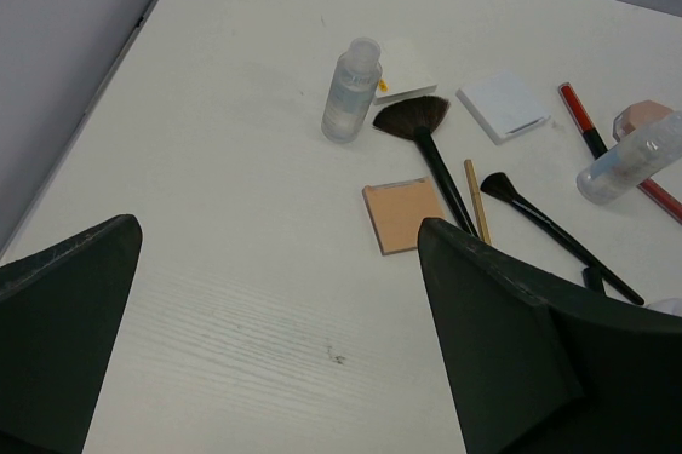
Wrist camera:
### If the camera photo were rotated 360 degrees, which side of the bottle located at (x=655, y=144) would the long black brush located at (x=411, y=120) appear on: left or right?
A: right B: left
B

### Which piece, left or right, would the bottle located at (x=655, y=144) land in if the picture were sliced top to bottom at a point between the bottle located at (x=655, y=144) and the long black brush located at (x=411, y=120)?
A: right B: left
A

